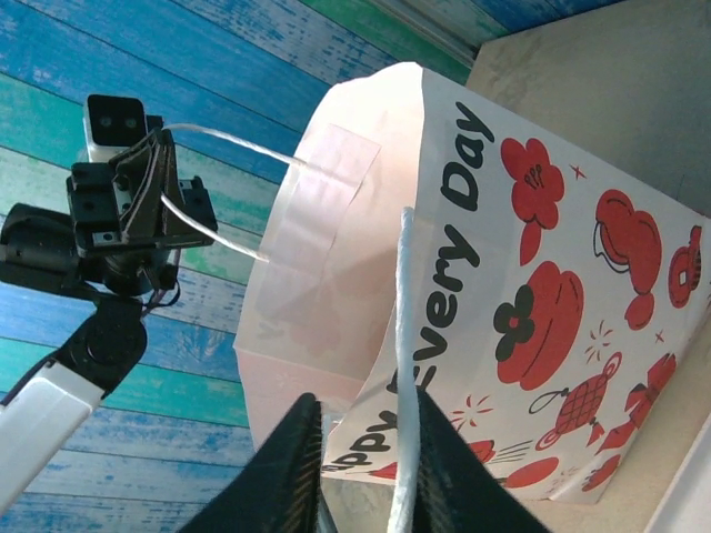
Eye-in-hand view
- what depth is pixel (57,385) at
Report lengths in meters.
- Approximately 0.357 m.
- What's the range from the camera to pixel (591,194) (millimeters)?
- Approximately 199 mm.
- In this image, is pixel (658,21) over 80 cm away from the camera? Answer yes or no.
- No.
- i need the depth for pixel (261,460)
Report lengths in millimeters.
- Approximately 67 mm.
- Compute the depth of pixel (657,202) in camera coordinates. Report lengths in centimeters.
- Approximately 22.7 cm.
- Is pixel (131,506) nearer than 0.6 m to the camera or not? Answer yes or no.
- No.
